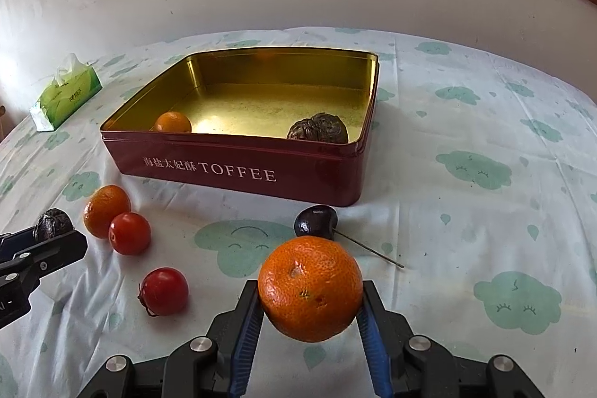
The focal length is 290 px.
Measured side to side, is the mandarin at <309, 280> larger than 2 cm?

Yes.

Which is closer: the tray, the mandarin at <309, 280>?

The mandarin.

